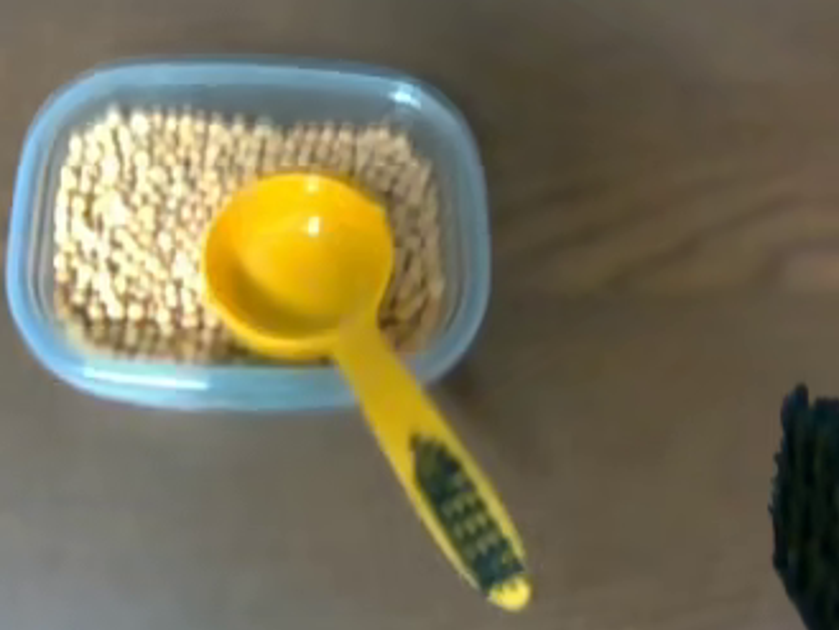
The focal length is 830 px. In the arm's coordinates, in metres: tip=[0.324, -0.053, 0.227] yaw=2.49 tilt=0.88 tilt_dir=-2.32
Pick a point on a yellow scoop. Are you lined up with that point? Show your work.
Yellow scoop: at (353, 345)
Where the gripper would land, going straight down: (261, 577)
Error right in the picture ≈ 0.023 m
Error up in the picture ≈ 0.067 m
Picture right, in the arm's axes = (cos(yaw), sin(yaw)) = (cos(2.49), sin(2.49)) = (-0.795, 0.606)
Picture up, in the arm's axes = (-sin(yaw), cos(yaw)) = (-0.606, -0.795)
Move = error right × picture right + error up × picture up = 0.023 × (-0.795, 0.606) + 0.067 × (-0.606, -0.795) = (-0.059, -0.039) m
Goal = tip + move = (0.324, -0.053) + (-0.059, -0.039) = (0.265, -0.092) m
Distance to move = √((-0.059)² + (-0.039)²) = 0.071 m
Lined up (within 0.02 m)? 0.071 ≥ 0.02, so no
